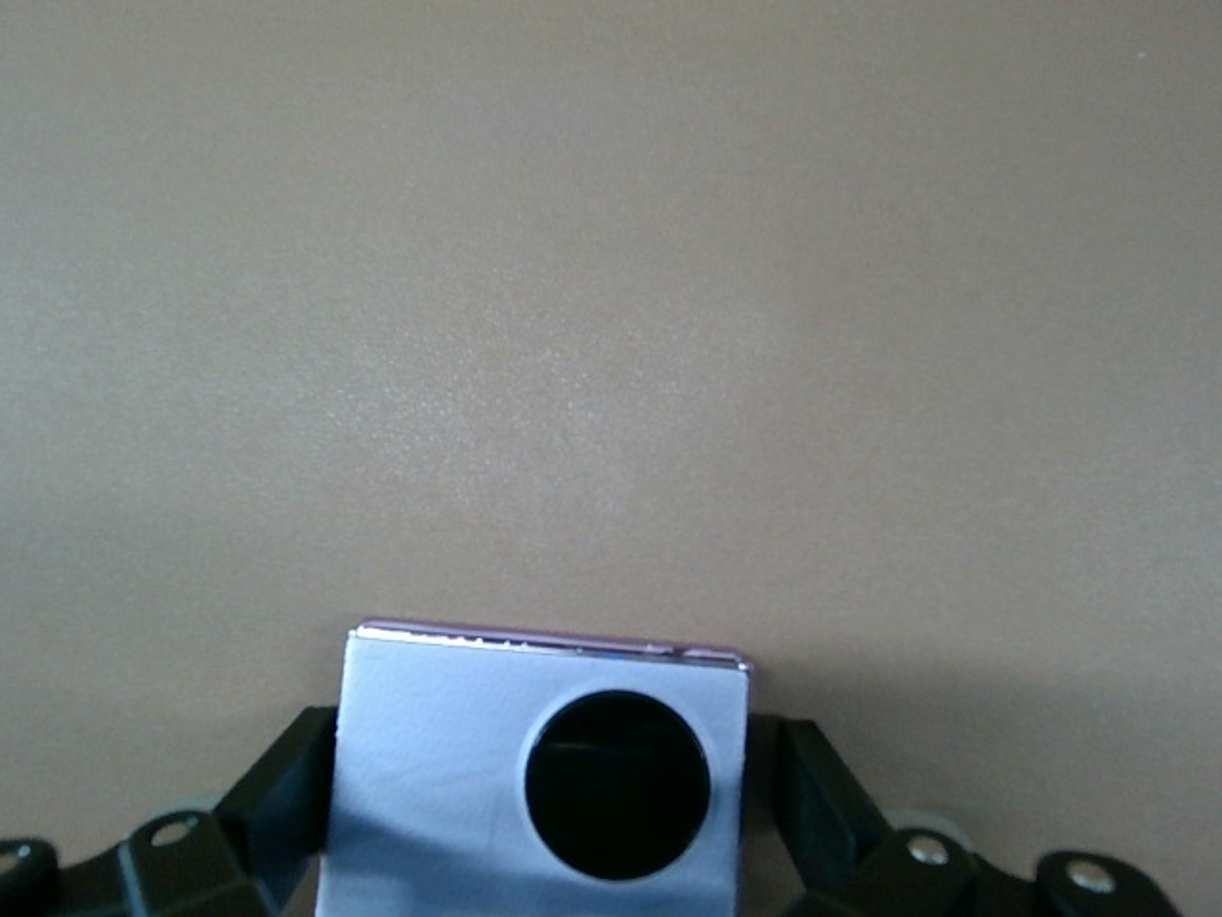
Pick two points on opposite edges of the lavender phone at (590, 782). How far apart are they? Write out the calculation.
True size: about 7.1 cm
Endpoints: (336, 767), (740, 792)
Size in the image = sqrt((740 - 336)^2 + (792 - 767)^2) = 405 px
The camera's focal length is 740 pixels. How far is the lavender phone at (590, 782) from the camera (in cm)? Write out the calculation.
Depth = focal length * true size / size in the image = 740 * 7.1 / 405 = 13.0 cm
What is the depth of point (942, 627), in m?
0.15
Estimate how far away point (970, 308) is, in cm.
15.5
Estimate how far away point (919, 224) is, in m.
0.16
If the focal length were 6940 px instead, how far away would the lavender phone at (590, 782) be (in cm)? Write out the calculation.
Depth = focal length * true size / size in the image = 6940 * 7.1 / 405 = 121.7 cm
